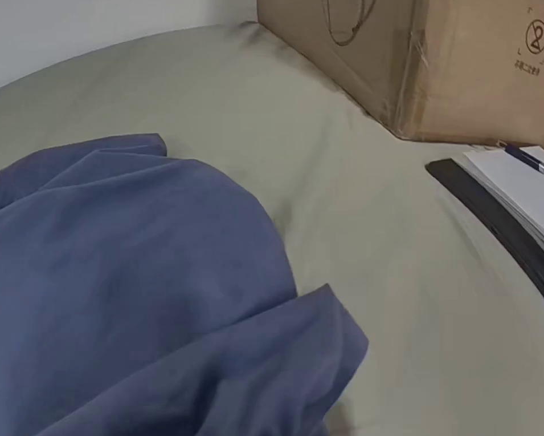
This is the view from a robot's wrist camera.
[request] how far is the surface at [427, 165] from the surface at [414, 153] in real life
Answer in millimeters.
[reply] 20 mm
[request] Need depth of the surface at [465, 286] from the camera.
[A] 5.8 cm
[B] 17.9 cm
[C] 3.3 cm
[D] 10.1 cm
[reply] [B] 17.9 cm
